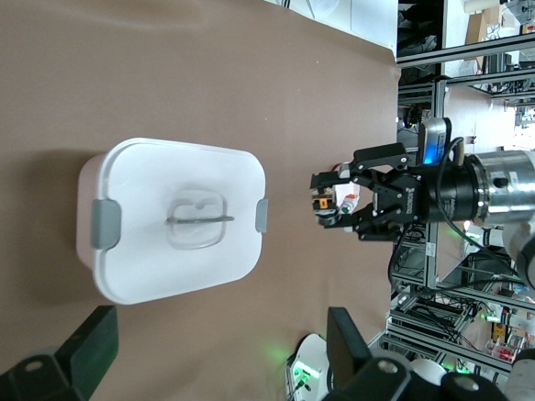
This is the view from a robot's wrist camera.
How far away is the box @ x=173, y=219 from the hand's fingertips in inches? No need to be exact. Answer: 15 in
